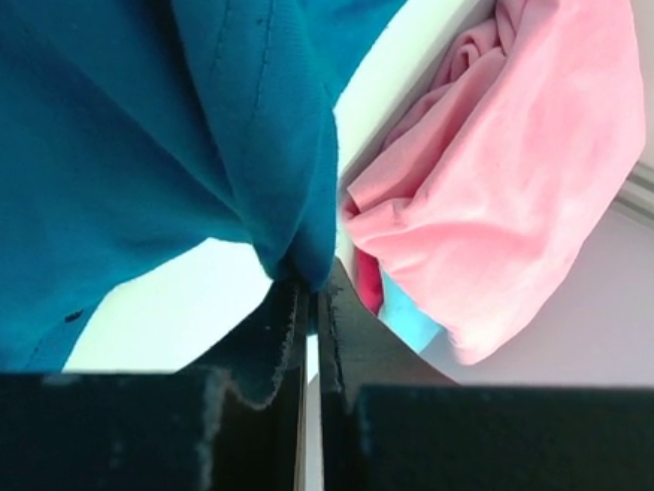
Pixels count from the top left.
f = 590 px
When you look at this picture and think about how far things are from the camera, which would you say is nearer, the point at column 241, row 285 or the point at column 493, row 185?
Answer:
point at column 241, row 285
At what distance from the camera does the point at column 462, row 320 appear? (in millimetres) A rough figure will do. Just the number.
Answer:
319
Distance from camera: which is greater, the point at column 108, row 182 or the point at column 445, row 99?
Answer:
point at column 445, row 99
